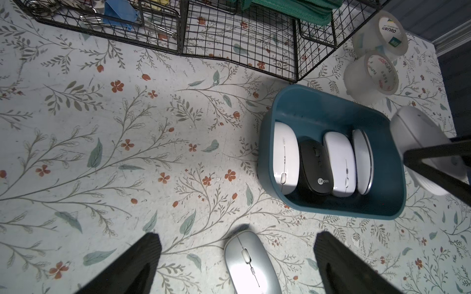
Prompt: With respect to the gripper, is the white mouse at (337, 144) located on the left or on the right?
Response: right

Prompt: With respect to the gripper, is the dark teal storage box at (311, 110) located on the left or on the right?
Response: right

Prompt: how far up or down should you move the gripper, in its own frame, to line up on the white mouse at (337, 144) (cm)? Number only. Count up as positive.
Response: -4.0

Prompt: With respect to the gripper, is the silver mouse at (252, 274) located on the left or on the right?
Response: right

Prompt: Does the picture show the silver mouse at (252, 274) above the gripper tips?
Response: no

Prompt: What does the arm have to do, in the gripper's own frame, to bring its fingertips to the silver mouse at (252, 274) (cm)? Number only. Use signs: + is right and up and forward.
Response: 2.3, -14.1, 5.6

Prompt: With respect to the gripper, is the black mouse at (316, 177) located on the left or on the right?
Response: right

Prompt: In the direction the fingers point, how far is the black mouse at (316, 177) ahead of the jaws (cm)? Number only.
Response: 14.6

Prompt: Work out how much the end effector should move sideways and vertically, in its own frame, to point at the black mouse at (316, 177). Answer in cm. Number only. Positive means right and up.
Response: 12.6, -6.6

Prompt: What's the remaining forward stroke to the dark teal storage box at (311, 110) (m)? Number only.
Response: 0.218

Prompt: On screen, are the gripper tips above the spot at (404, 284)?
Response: yes

